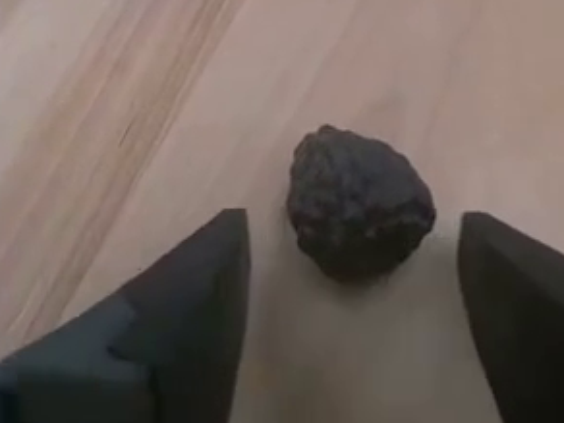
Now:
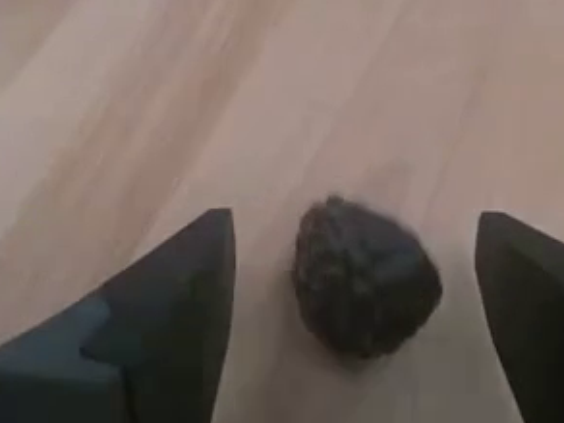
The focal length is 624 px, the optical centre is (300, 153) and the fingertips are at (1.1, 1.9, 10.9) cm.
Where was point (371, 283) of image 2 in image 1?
[364, 205]
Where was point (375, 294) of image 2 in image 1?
[368, 216]
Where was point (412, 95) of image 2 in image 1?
[404, 30]
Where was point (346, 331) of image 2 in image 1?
[341, 252]
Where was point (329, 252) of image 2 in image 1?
[323, 179]
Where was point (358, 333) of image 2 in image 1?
[353, 258]
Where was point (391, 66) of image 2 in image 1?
[383, 1]
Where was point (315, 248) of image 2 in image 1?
[309, 176]
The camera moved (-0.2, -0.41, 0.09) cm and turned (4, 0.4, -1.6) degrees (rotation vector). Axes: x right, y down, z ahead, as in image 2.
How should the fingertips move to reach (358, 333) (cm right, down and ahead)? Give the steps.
Same point in image 1: (353, 258)
Lens distortion: small
Corrected for the turn = (353, 258) rotated by (-4, -0.4, 1.6) degrees = (346, 305)
Shift in y = 305 - 333 = -28 px
Pixels from centre = 305 - 153 = 152 px
Depth = (focal length * move down - pixels from centre * move ahead) / shift = (624 * (-0.41) - 152 * 0.09) / (-28) = (-255.84 - 13.68) / (-28) = -269.52 / (-28) = 9.6 cm
Right of the camera = (x - centre x) * depth / focal length = (358 - 300) * 9.6 / 624 = 0.9 cm
Down from the camera = (y - centre y) * depth / focal length = (333 - 153) * 9.6 / 624 = 2.8 cm
Offset = (right, down, depth) - fingertips = (0.9, 2.8, 9.6) - (1.1, 1.9, 10.9) = (-0.2, 0.9, -1.3) cm
Is that point where the fingertips would close? yes
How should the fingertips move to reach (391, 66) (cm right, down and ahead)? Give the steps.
Same point in image 1: (383, 1)
Lens distortion: small
Corrected for the turn = (383, 1) rotated by (-4, -0.4, 1.6) degrees = (381, 49)
Shift in y = 49 - 66 = -17 px
Pixels from centre = 49 - 153 = -104 px
Depth = (focal length * move down - pixels from centre * move ahead) / shift = (624 * (-0.41) - (-104) * 0.09) / (-17) = (-255.84 - (-9.36)) / (-17) = -246.48 / (-17) = 14.5 cm
Right of the camera = (x - centre x) * depth / focal length = (391 - 300) * 14.5 / 624 = 2.1 cm
Down from the camera = (y - centre y) * depth / focal length = (66 - 153) * 14.5 / 624 = -2.0 cm
Offset = (right, down, depth) - fingertips = (2.1, -2.0, 14.5) - (1.1, 1.9, 10.9) = (1.0, -3.9, 3.6) cm
Is that point where the fingertips would close? no
